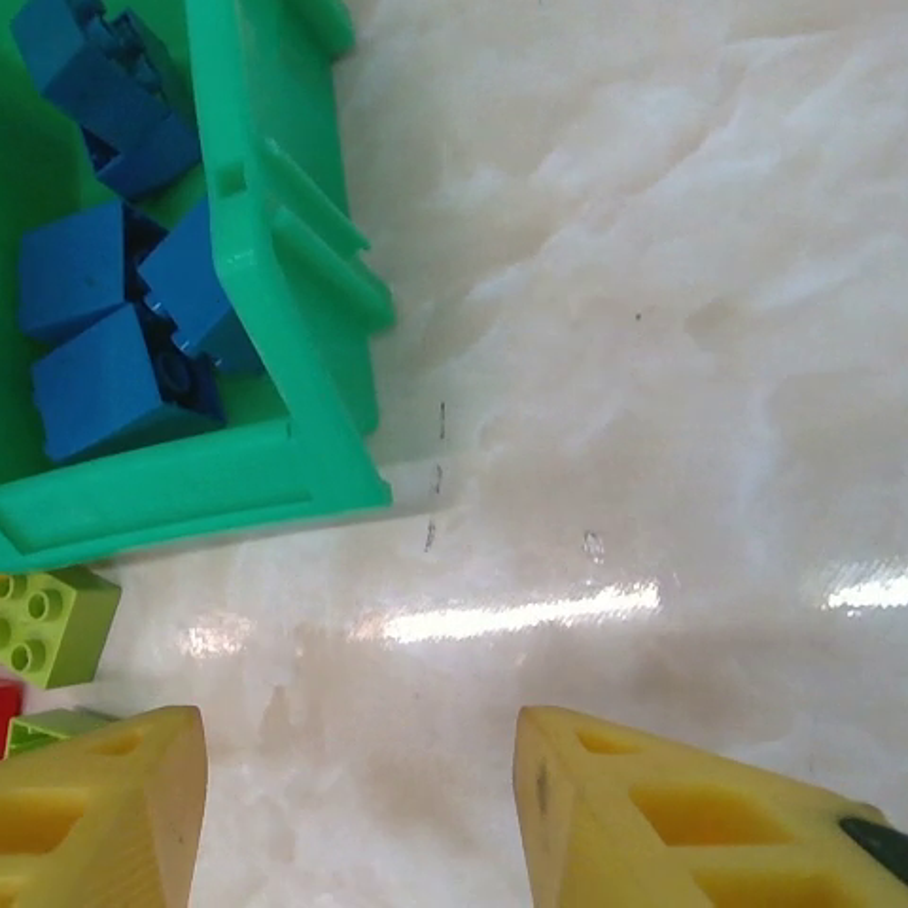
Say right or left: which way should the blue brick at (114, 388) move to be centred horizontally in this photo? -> Right.
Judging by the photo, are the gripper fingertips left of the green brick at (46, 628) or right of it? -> Right.
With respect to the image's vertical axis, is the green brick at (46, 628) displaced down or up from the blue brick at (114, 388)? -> Down.
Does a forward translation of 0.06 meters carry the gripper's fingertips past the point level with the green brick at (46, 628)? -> No.
